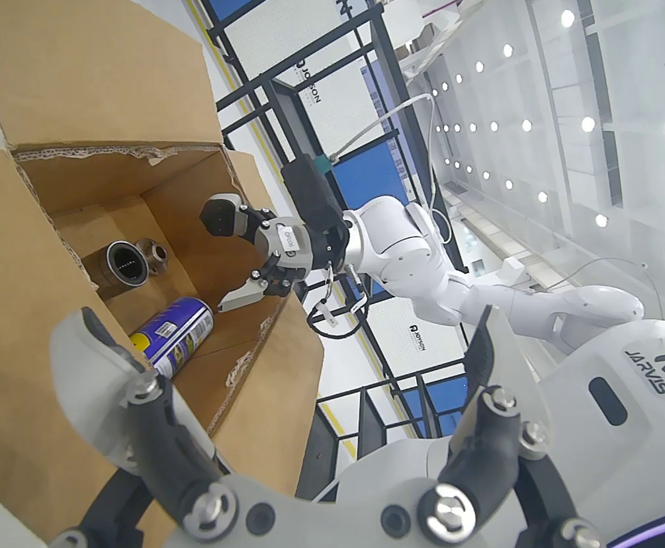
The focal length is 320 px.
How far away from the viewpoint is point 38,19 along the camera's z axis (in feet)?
0.614

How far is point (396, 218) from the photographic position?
1.367 ft

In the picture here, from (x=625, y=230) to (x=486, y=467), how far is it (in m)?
5.955

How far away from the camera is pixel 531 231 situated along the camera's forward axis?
18.307 ft

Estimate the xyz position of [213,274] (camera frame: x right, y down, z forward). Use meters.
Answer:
(-0.194, 0.001, 0.513)

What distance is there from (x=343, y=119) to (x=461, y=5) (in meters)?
3.132

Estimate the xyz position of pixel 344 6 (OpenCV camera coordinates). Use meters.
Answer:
(0.097, -2.172, 2.623)

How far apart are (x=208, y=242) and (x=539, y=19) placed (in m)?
5.676

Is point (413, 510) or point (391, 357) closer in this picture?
point (413, 510)

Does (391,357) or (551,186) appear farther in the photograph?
(551,186)

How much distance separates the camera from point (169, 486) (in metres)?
0.062

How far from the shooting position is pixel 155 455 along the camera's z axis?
0.217 feet

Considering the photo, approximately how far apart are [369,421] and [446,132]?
225.62 inches

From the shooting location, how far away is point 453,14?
175.72 inches

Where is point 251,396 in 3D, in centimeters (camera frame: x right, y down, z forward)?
(-7.9, 12.0, 30.0)

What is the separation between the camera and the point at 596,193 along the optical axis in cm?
443.2

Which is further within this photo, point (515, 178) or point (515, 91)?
point (515, 178)

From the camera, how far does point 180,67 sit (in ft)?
1.167

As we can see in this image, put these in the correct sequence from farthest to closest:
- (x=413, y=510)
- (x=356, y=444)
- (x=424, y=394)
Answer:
(x=356, y=444)
(x=424, y=394)
(x=413, y=510)

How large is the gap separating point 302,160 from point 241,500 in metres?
0.275

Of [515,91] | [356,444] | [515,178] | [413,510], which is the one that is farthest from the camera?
[515,178]

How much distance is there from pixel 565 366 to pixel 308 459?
158.6 cm

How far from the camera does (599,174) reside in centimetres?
429.0
